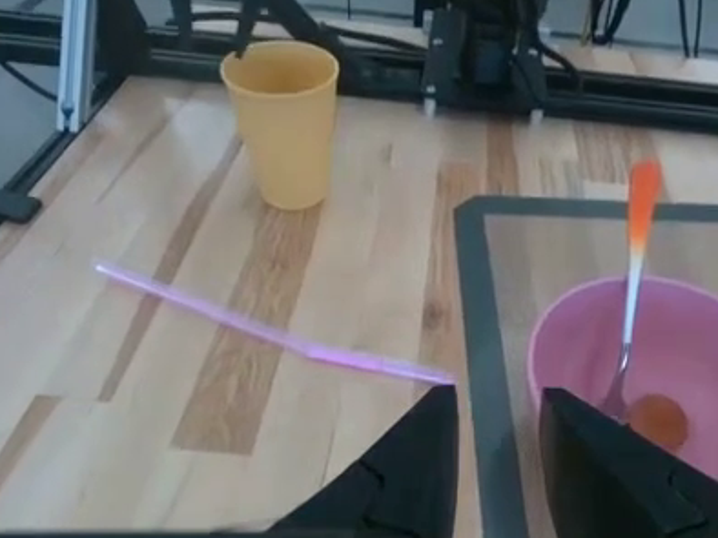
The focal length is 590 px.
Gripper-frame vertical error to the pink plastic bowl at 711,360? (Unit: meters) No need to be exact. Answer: 0.10 m down
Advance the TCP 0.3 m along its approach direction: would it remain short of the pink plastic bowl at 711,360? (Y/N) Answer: N
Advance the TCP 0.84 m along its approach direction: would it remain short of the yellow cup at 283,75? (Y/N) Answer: N
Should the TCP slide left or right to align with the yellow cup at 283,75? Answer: left
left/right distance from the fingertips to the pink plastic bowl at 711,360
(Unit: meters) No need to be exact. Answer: 0.15 m right
